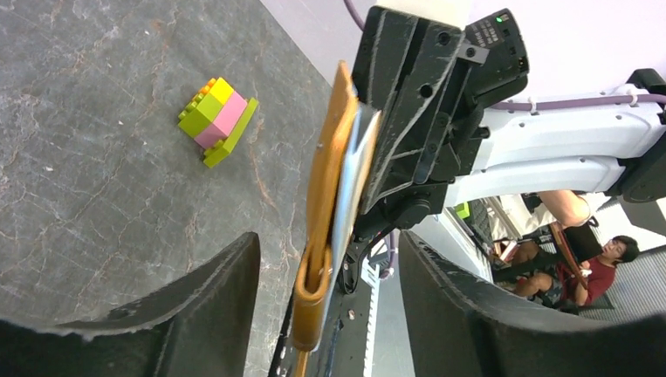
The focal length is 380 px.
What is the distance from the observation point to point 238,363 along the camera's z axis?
111 millimetres

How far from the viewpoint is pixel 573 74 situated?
0.650 m

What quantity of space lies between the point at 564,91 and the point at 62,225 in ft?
2.480

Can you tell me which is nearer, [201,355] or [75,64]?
[201,355]

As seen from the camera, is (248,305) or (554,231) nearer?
(248,305)

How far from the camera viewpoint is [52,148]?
257mm

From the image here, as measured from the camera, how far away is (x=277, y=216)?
1.347 feet

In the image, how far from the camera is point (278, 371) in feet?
1.062

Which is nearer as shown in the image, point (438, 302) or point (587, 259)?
point (438, 302)

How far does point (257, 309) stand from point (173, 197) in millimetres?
122

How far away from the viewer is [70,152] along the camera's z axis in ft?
0.870

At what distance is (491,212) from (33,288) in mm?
1333

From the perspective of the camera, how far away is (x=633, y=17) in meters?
0.581

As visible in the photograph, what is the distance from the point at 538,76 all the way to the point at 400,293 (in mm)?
450

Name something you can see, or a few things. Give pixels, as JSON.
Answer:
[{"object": "thin orange slab", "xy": [323, 182]}]

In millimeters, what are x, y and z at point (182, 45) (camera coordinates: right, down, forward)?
(-163, -155, 409)

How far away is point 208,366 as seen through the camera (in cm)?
8.4

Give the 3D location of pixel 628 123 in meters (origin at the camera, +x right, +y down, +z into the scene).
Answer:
(0.284, -0.062, 0.358)
